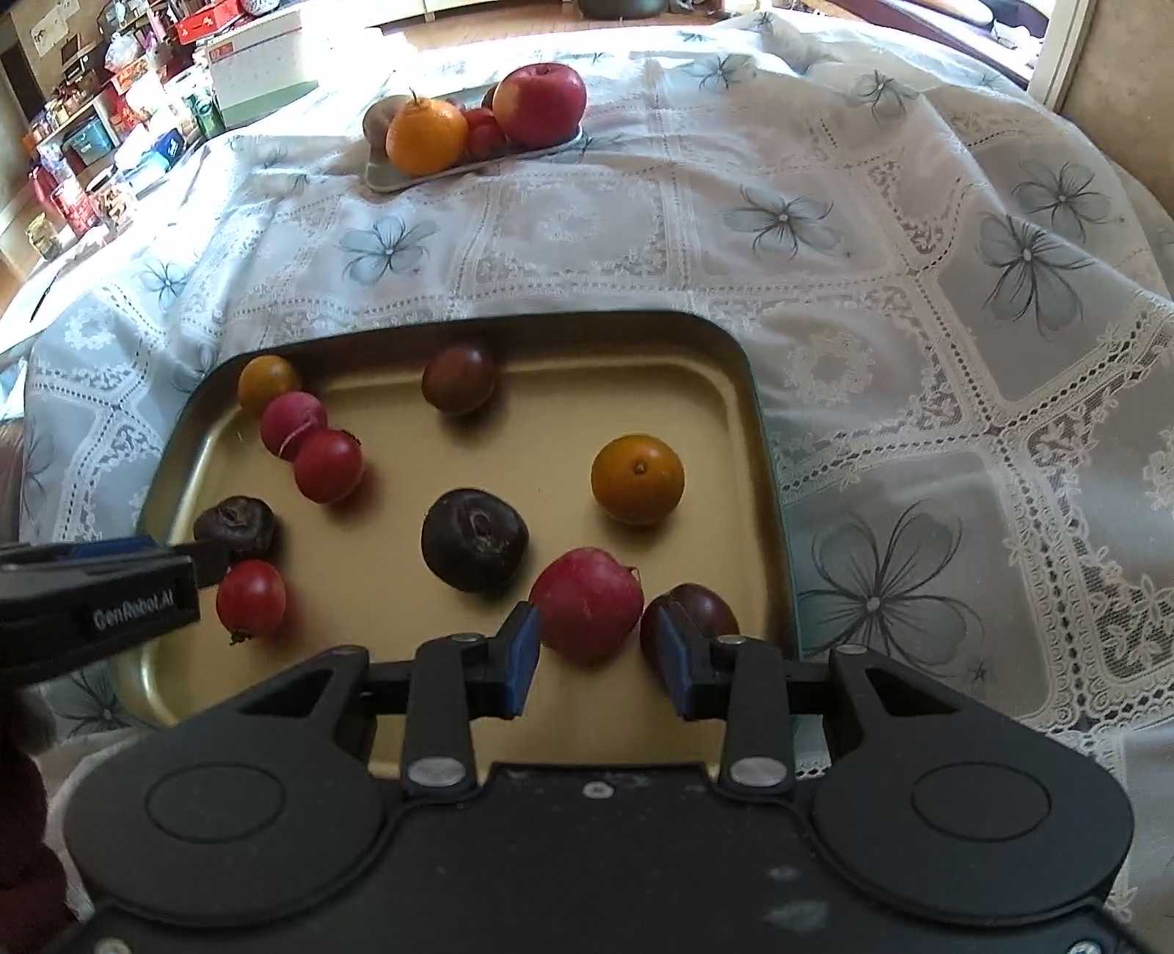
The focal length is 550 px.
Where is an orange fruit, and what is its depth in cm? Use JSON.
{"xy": [637, 479], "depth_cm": 21.2}
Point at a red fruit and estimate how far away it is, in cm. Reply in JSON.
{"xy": [585, 613], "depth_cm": 18.8}
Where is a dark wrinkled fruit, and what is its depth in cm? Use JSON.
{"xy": [475, 541], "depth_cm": 20.8}
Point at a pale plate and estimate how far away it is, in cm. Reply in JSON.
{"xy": [441, 171], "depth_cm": 38.9}
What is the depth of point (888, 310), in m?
0.255
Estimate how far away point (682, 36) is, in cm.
55.8
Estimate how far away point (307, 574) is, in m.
0.236
